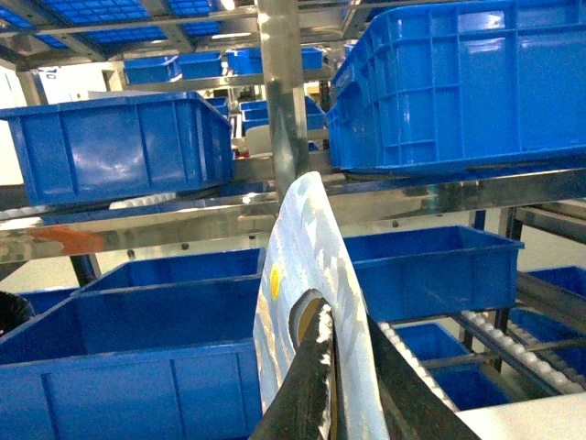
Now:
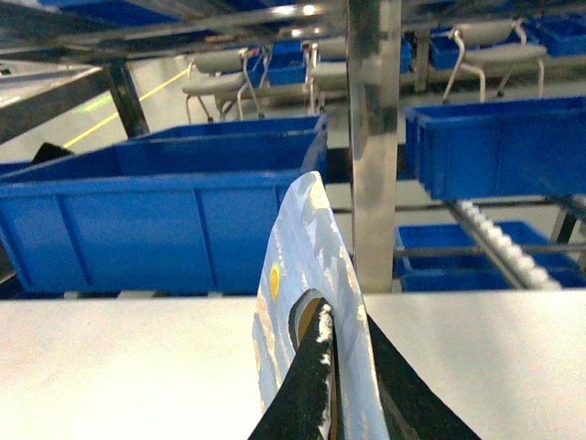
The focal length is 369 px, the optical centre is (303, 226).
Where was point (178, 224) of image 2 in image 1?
[152, 387]
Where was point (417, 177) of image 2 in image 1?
hidden
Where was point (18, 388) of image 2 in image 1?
out of view
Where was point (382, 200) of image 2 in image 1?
hidden
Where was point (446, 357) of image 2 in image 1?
out of view
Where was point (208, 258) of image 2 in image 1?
[177, 413]
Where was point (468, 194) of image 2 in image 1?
[385, 316]
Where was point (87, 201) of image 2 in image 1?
[69, 375]
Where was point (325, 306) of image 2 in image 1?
on the gripper
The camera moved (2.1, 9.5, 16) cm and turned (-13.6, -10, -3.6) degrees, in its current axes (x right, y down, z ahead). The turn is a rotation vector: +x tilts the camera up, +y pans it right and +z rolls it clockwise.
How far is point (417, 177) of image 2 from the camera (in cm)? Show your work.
Same point in image 1: hidden, so can't triangulate
Estimated depth ≈ 90.2 cm
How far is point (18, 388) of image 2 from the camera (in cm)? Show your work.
Same point in image 1: out of view, so can't triangulate
Estimated depth ≈ 34.9 cm
